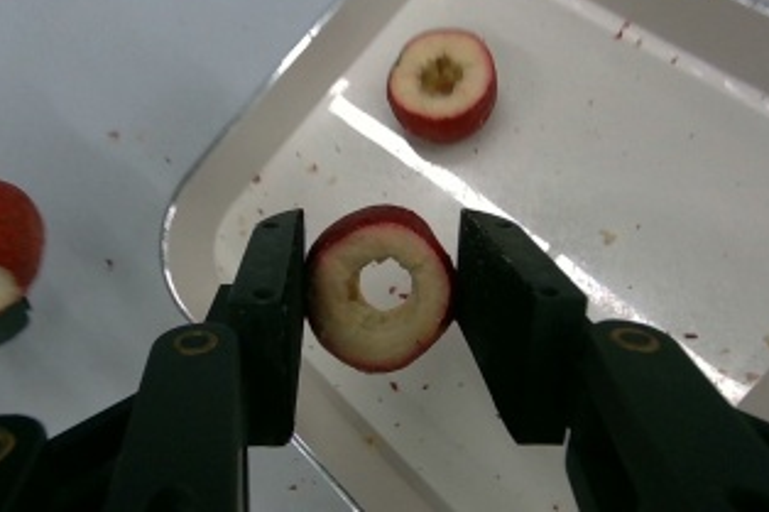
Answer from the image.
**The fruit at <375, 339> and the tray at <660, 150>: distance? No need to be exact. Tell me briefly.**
102 mm or so.

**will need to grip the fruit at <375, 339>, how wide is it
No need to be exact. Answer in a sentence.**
It's about 22 mm across.

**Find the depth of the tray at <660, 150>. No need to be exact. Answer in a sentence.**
It's roughly 136 mm from the lens.

